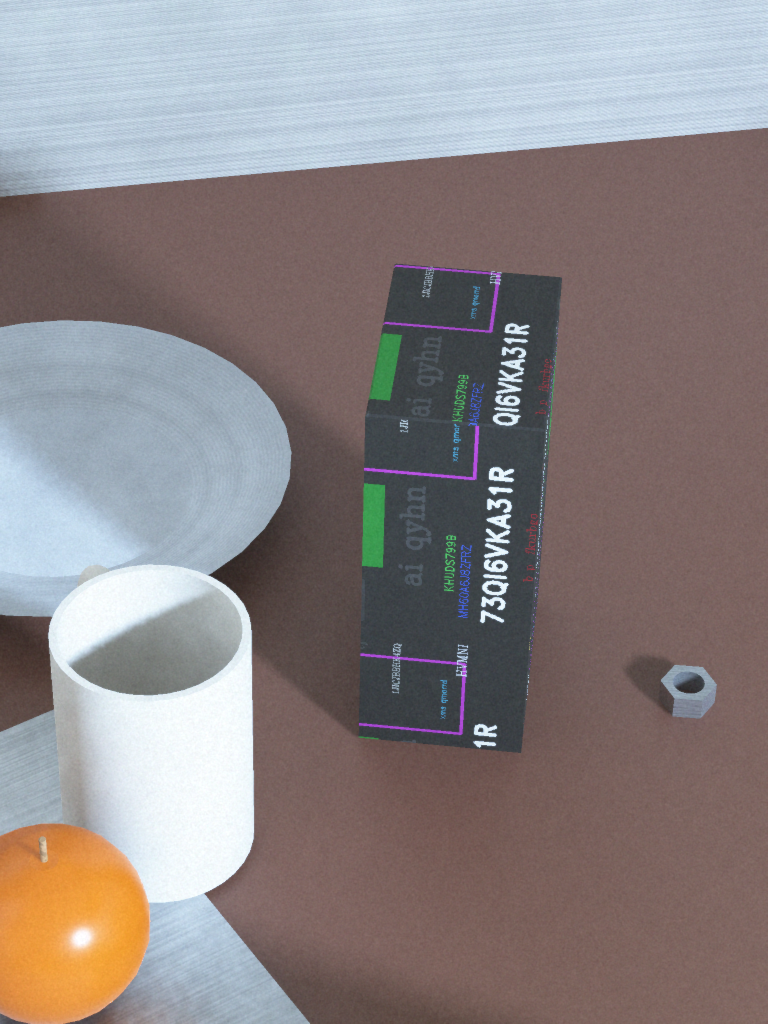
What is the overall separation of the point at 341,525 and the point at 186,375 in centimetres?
11.0

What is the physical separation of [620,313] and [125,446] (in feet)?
0.821

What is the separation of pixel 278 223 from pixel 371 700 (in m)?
0.360

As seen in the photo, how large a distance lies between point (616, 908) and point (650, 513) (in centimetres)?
22.7

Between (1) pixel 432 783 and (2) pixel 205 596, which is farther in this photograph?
(1) pixel 432 783

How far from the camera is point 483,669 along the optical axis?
1045 millimetres

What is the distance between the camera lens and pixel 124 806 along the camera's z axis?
3.197ft

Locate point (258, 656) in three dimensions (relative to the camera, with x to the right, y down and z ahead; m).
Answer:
(-0.051, 0.058, 1.111)

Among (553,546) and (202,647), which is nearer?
(202,647)

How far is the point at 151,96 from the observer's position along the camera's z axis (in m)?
1.341

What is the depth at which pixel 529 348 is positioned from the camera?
1.004 metres

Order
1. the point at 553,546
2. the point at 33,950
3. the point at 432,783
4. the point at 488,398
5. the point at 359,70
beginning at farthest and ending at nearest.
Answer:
the point at 359,70, the point at 553,546, the point at 432,783, the point at 488,398, the point at 33,950

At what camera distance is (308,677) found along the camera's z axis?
43.39 inches

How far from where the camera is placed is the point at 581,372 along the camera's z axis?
126.0cm

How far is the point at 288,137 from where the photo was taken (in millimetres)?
1371

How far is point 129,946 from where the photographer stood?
36.89 inches

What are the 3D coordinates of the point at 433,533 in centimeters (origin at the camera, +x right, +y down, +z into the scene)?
(1.8, 0.8, 100.4)
